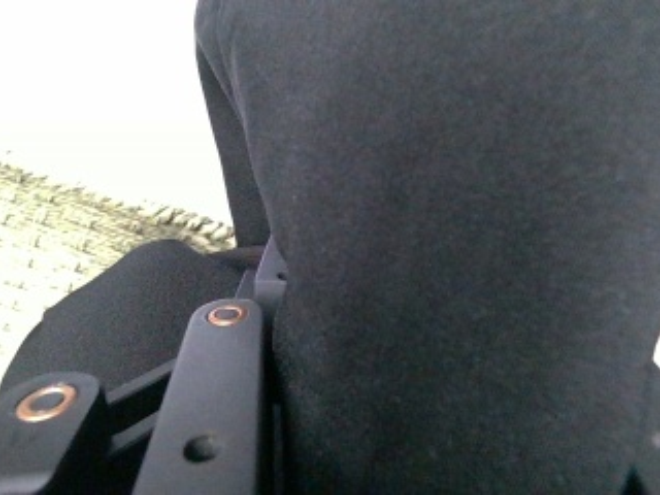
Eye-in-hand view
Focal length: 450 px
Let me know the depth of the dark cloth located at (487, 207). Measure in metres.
Approximately 0.055 m.
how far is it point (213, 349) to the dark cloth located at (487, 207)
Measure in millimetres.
Approximately 51 mm.
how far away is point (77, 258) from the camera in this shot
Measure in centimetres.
Approximately 26.9 cm.
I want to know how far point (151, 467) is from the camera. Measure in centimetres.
Approximately 5.4 cm.
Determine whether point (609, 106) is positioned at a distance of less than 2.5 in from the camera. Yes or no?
Yes.
